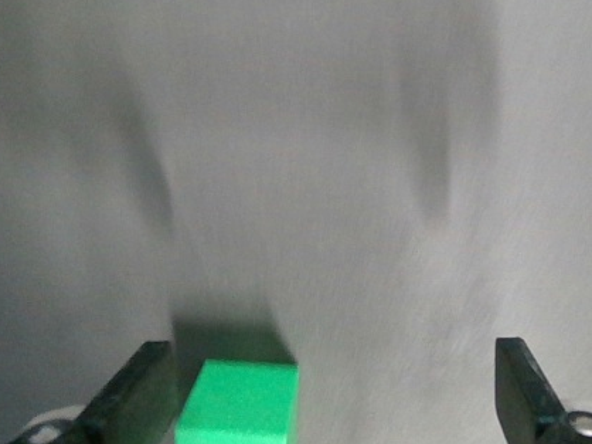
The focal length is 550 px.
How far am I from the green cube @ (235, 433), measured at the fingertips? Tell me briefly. The gap from the gripper tips to the green cube @ (235, 433) is around 1.4 in.
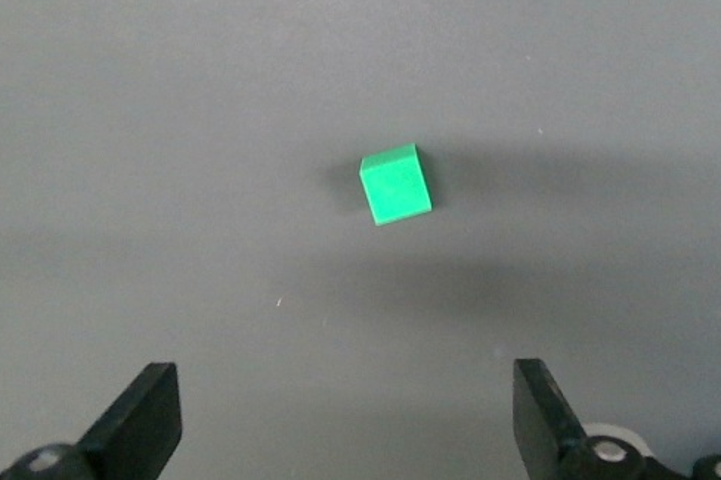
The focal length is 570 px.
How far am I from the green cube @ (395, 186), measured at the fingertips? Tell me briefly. The gap from the gripper tips to the green cube @ (395, 186) is around 7.4 in.
